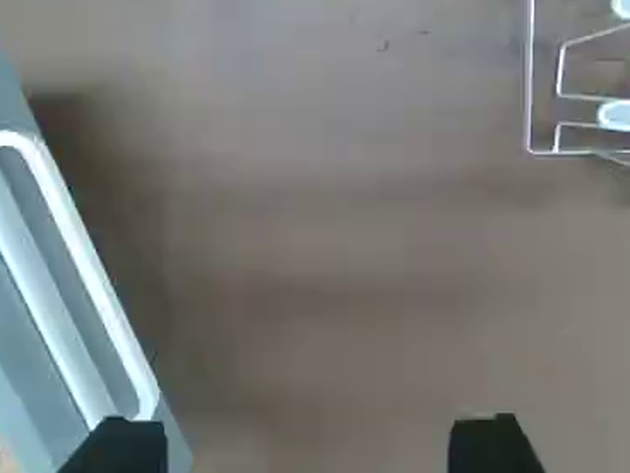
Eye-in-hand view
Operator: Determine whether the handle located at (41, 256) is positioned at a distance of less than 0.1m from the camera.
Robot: No
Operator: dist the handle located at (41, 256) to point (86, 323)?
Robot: About 0.044m.
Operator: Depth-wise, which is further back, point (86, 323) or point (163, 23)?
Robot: I think point (163, 23).
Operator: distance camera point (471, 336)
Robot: Its depth is about 0.617m.
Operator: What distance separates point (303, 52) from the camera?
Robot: Depth: 0.555m.
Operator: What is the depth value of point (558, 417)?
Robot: 0.637m from the camera.
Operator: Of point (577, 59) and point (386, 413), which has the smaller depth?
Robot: The nearer one is point (577, 59).
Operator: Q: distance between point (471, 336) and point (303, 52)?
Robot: Roughly 0.300m in a straight line.
